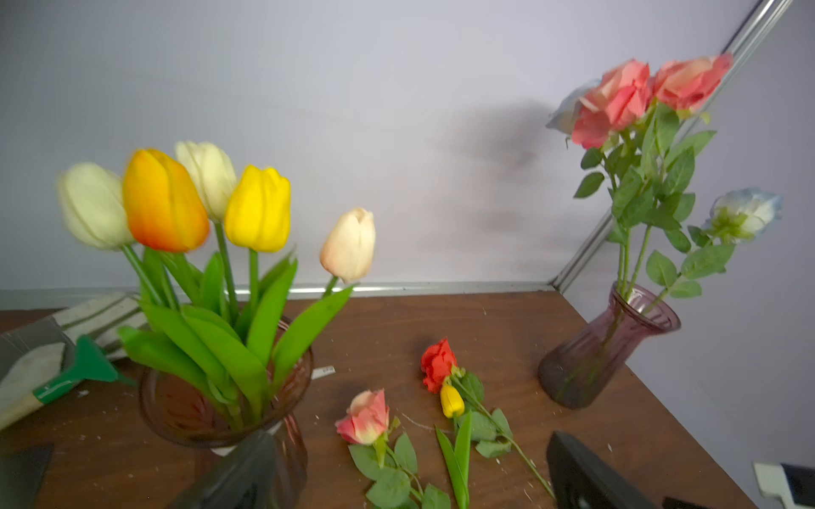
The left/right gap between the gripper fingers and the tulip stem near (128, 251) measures 16.5 cm left.
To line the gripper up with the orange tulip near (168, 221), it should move 11.1 cm left and 4.9 cm up.
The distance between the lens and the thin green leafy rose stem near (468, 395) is 46.7 cm.
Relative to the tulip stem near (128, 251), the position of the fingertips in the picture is lower.
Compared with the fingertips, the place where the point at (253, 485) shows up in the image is lower.
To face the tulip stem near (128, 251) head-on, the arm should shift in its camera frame up.
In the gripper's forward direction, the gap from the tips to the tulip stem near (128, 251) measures 9.4 cm.
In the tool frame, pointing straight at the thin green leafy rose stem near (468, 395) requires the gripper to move down.
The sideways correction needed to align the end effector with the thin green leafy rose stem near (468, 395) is 9.9 cm right.
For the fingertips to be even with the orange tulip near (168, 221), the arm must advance 6.7 cm.
